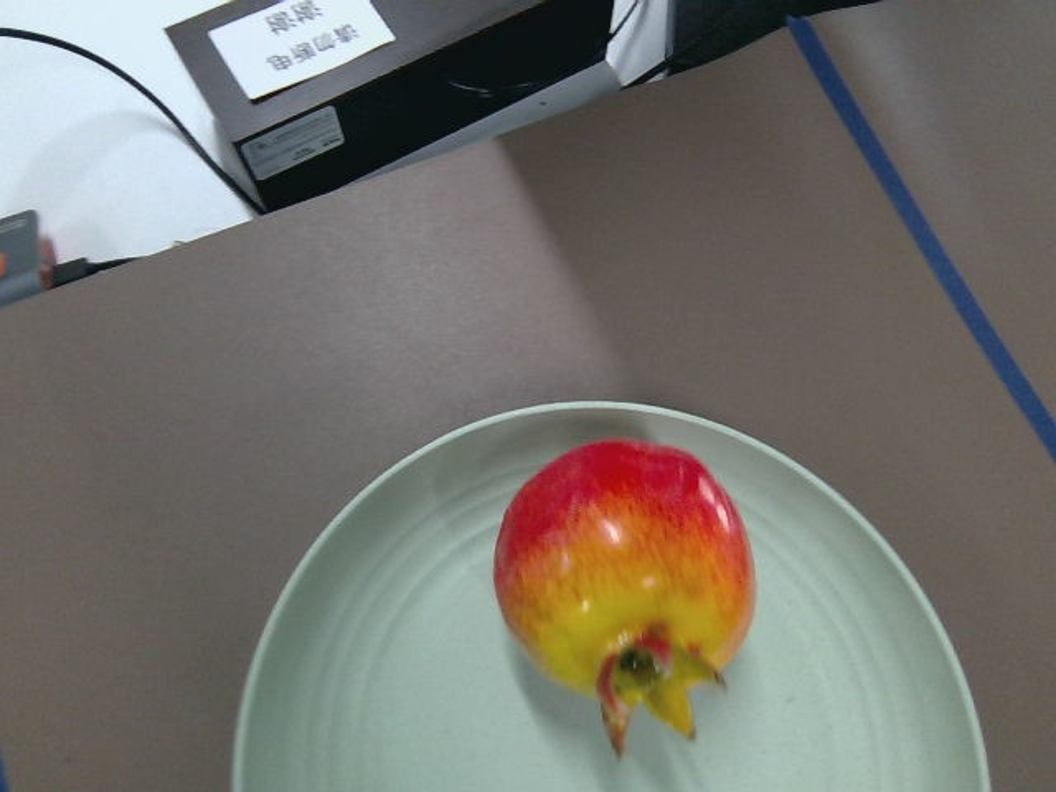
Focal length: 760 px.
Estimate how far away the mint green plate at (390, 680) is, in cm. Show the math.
Real span ≈ 20.8 cm
Edges: (281, 597), (924, 597)
Span in the image = 924 - 281 = 643 px
Distance = focal length * real span / span in the image = 760 * 20.8 / 643 = 24.6 cm
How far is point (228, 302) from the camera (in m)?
0.30
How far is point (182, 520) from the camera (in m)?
0.28
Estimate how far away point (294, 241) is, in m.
0.31
